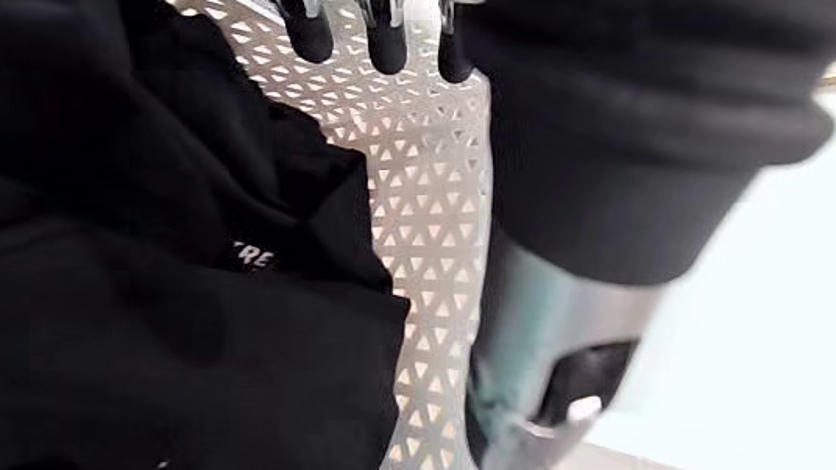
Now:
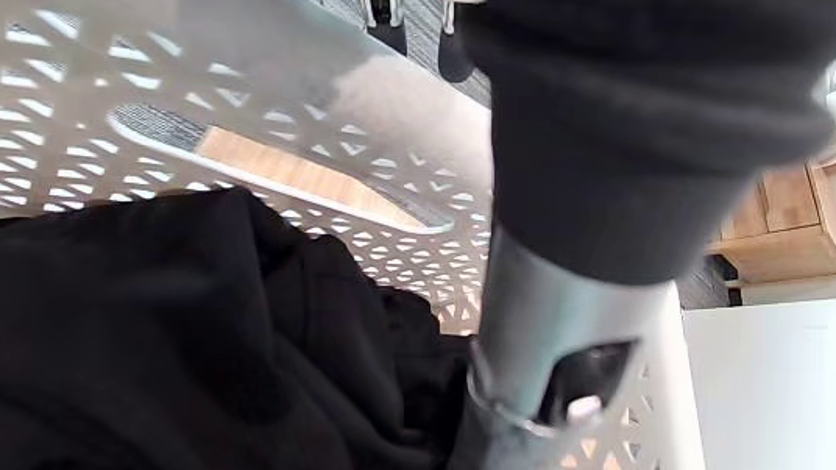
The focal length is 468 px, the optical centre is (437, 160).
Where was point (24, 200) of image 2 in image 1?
out of view
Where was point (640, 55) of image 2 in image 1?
on the gripper
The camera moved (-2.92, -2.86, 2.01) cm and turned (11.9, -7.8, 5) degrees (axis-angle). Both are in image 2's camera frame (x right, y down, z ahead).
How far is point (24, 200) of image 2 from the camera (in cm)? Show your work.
Same point in image 1: out of view, so can't triangulate
Depth by eye ≈ 16.2 cm
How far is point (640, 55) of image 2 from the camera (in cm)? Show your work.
Same point in image 1: it moves with the camera, so can't triangulate
Depth by eye ≈ 4.8 cm
